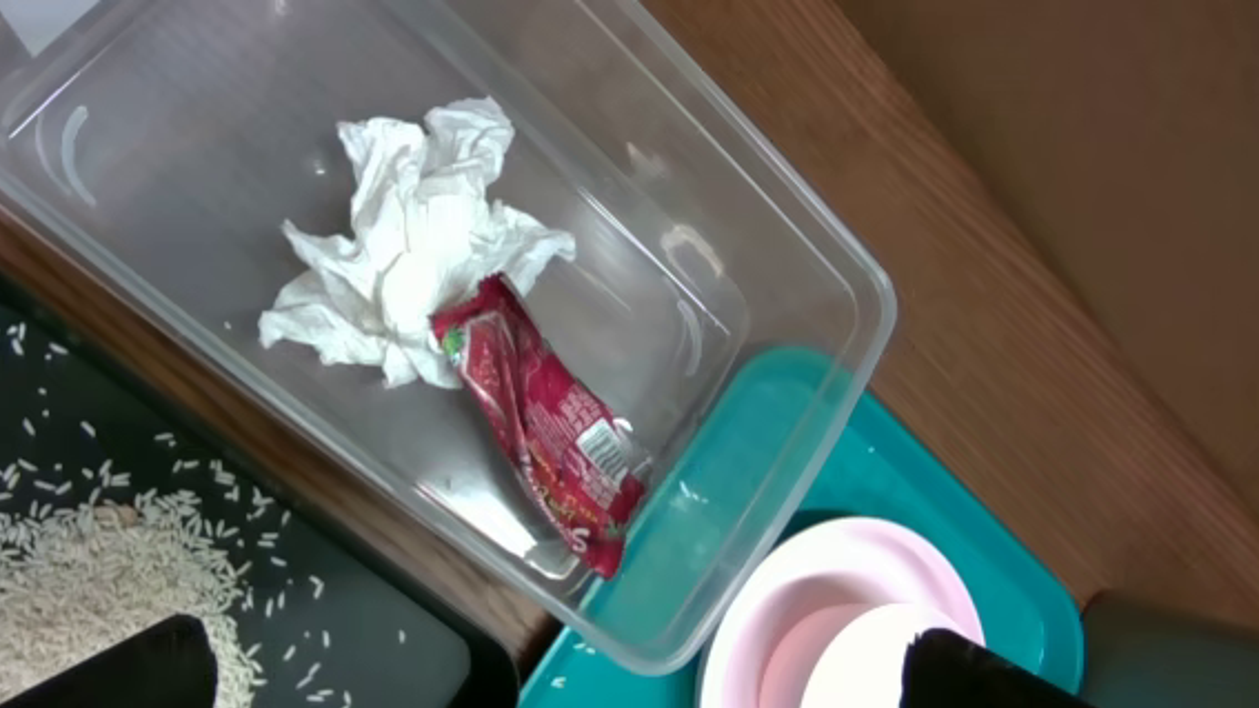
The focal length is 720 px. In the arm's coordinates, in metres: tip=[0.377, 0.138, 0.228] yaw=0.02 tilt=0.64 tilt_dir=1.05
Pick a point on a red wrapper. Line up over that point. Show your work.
Red wrapper: pixel (567, 447)
Where the gripper would land: (364, 519)
Gap right in the image ≈ 0.084 m
Gap up in the image ≈ 0.032 m
Image right, in the arm's axes = (cos(yaw), sin(yaw)) = (cos(0.02), sin(0.02)) = (1.000, 0.020)
Image up, in the arm's axes = (-sin(yaw), cos(yaw)) = (-0.020, 1.000)
Move = gap right · image right + gap up · image up = 0.084 · (1.000, 0.020) + 0.032 · (-0.020, 1.000) = (0.083, 0.034) m
Target = tip + move = (0.377, 0.138) + (0.083, 0.034) = (0.460, 0.172) m
Length of the move = √(0.083² + 0.034²) = 0.090 m
Lined up already (within 0.02 m)? 0.090 ≥ 0.02, so no
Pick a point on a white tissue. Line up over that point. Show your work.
White tissue: pixel (438, 240)
Where the gripper would land: (364, 519)
Gap right in the image ≈ 0.018 m
Gap up in the image ≈ 0.110 m
Image right, in the arm's axes = (cos(yaw), sin(yaw)) = (cos(0.02), sin(0.02)) = (1.000, 0.020)
Image up, in the arm's axes = (-sin(yaw), cos(yaw)) = (-0.020, 1.000)
Move = gap right · image right + gap up · image up = 0.018 · (1.000, 0.020) + 0.110 · (-0.020, 1.000) = (0.016, 0.110) m
Target = tip + move = (0.377, 0.138) + (0.016, 0.110) = (0.393, 0.248) m
Length of the move = √(0.016² + 0.110²) = 0.111 m
Lined up already (within 0.02 m)? 0.111 ≥ 0.02, so no
